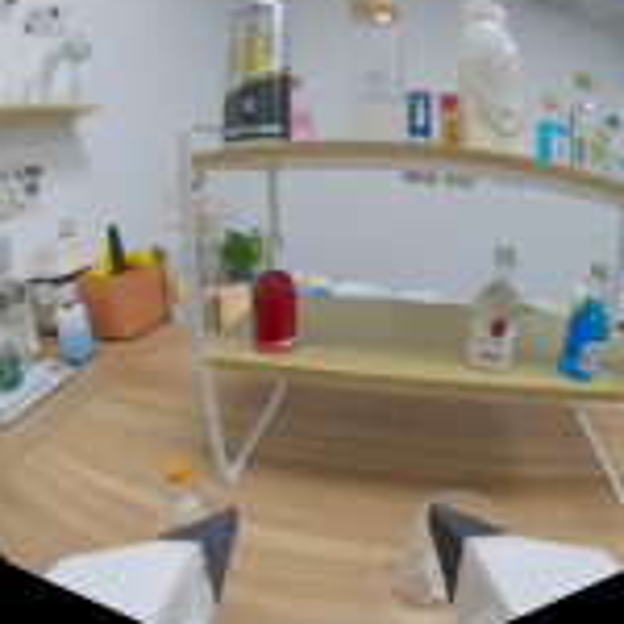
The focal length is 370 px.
Of the surface at (85, 118) and the orange basket located at (122, 301), the one nearer the lens is the orange basket located at (122, 301).
The red label located at (497, 326) has a depth from the camera of 25.2 centimeters.
In terms of distance to the camera, between the yellow cap located at (176, 472) and the surface at (147, 364) the larger belongs to the surface at (147, 364).
From where the picture was taken, the two-level white-framed shelf located at (443, 355) is about 30.1 centimeters away.
The depth of the surface at (218, 476) is 37.3 centimeters.
